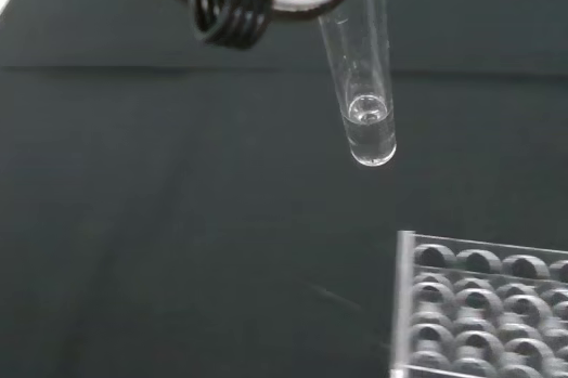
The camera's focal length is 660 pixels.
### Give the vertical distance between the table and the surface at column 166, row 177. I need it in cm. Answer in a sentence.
It's 0.0 centimeters up.

